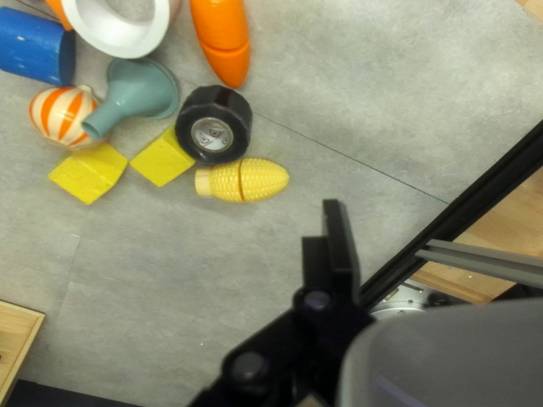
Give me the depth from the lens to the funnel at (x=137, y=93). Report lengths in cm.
Around 33.3 centimetres.
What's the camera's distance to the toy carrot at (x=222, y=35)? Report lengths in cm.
Close to 28.9 centimetres.
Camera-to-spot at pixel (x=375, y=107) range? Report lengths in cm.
It's about 34.8 centimetres away.
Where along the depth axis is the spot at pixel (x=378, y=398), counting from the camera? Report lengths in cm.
It's about 6.7 centimetres away.
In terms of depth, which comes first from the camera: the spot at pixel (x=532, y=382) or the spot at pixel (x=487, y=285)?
The spot at pixel (x=532, y=382), it seems.
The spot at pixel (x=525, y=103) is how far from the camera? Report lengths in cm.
The camera is 33.1 centimetres from the spot at pixel (x=525, y=103).
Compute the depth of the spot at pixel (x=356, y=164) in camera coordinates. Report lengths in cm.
About 38.8 centimetres.
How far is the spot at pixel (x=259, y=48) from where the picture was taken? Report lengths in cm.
About 32.5 centimetres from the camera.
